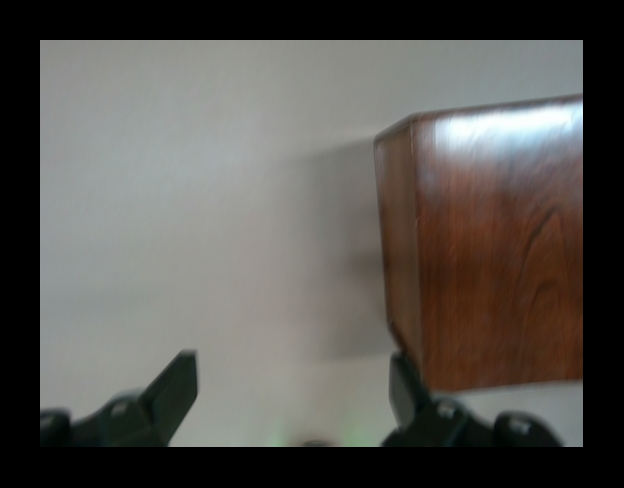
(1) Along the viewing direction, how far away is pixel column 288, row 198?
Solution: 57.6 cm
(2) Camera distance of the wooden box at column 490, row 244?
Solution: 37.6 cm
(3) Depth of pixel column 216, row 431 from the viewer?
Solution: 67.1 cm
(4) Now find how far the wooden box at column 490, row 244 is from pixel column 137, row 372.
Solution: 66.1 cm
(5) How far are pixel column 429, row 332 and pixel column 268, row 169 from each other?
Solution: 36.3 cm
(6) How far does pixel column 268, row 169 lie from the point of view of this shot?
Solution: 56.5 cm
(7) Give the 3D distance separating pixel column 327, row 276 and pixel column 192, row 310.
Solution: 26.1 cm
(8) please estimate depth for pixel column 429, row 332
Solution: 40.0 cm
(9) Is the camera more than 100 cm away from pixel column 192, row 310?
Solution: no
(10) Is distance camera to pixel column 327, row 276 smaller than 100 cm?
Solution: yes
